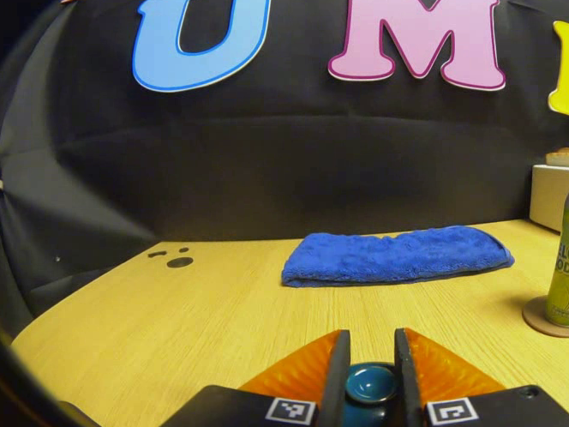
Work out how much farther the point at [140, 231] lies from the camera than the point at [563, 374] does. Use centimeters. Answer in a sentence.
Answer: The offset in depth of the point at [140, 231] relative to the point at [563, 374] is 52.1cm.
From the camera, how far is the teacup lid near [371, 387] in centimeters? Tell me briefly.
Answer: The scene depth at the teacup lid near [371, 387] is 9.6cm.
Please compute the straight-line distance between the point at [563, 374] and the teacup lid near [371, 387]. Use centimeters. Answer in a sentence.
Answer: Taking depth into account, the point at [563, 374] and the teacup lid near [371, 387] are 17.2cm apart.
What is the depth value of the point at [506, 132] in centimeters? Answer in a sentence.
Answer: The distance between the lens and the point at [506, 132] is 39.6cm.
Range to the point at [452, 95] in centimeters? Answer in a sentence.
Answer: The point at [452, 95] has a depth from the camera of 39.2cm.
